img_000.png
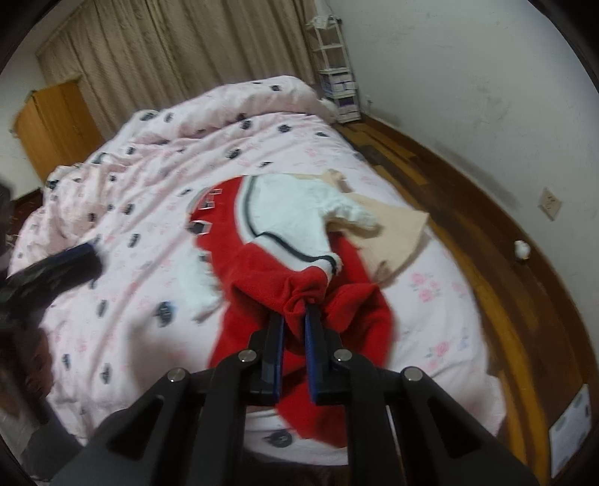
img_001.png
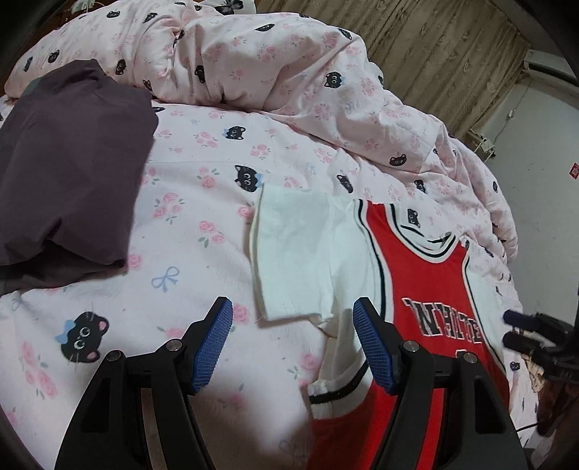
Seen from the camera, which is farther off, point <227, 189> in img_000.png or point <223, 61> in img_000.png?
point <223, 61> in img_000.png
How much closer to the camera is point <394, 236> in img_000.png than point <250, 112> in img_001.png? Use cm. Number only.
12.3
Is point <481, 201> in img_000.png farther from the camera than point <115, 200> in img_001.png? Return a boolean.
true
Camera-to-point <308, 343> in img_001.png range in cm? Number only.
12.0
